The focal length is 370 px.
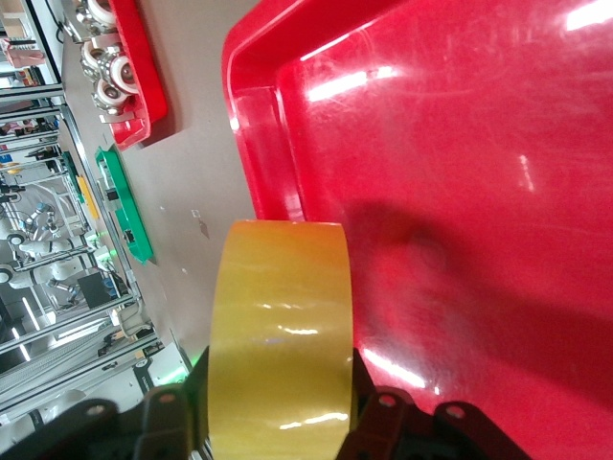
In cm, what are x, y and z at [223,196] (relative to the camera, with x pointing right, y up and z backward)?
(-9.4, 3.8, -40.8)

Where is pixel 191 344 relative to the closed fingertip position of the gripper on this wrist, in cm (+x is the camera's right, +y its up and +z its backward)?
(-31.1, -24.9, -84.6)

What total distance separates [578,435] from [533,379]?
0.03 meters

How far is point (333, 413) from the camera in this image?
126 mm

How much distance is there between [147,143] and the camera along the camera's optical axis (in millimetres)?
617

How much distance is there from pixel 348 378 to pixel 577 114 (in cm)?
11.4

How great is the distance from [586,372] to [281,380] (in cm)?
11.8

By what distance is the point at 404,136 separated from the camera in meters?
0.17

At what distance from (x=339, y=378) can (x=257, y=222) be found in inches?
2.92

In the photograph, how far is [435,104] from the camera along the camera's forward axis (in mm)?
156

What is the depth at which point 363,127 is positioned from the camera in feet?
0.64

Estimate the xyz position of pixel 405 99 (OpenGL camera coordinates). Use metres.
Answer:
(0.044, 0.060, -0.167)

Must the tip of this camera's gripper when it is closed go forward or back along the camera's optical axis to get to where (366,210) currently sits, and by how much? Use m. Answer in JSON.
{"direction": "forward", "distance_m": 0.053}

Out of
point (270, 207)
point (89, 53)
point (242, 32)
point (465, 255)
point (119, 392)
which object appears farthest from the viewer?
point (119, 392)

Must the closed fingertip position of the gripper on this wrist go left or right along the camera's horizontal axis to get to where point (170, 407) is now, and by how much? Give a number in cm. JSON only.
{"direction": "left", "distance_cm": 3.1}

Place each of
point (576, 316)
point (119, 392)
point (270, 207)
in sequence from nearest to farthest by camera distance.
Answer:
point (576, 316), point (270, 207), point (119, 392)

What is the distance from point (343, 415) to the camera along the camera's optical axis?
0.13 meters

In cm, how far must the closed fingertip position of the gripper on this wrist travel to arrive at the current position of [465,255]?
9.6

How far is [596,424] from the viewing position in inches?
5.77

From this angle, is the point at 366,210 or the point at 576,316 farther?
the point at 366,210

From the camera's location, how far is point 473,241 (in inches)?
6.44

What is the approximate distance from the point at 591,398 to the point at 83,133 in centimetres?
171.3

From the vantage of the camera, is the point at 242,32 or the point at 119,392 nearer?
the point at 242,32

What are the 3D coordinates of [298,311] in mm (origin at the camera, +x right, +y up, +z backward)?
(-4, -29, -132)

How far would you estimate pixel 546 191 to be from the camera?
5.18 inches

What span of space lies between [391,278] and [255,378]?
0.382ft

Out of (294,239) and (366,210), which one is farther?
(366,210)
